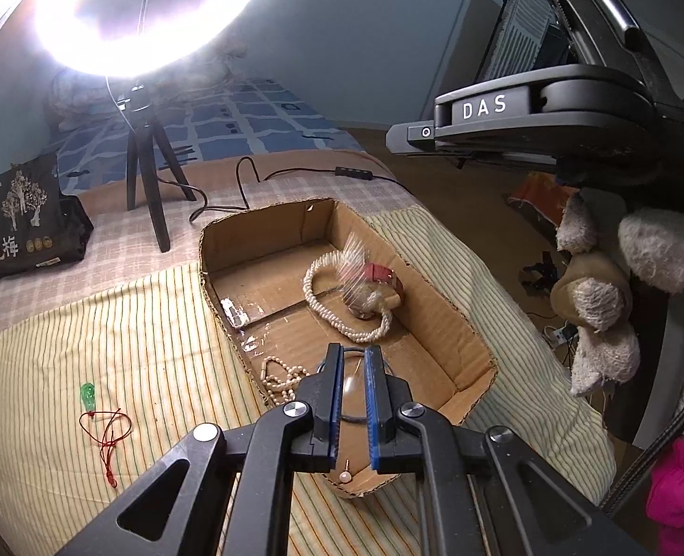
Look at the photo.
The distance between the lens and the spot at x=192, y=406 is 0.198 meters.
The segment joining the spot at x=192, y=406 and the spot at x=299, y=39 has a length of 1.673 meters.
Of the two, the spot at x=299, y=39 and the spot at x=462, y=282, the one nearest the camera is the spot at x=462, y=282.
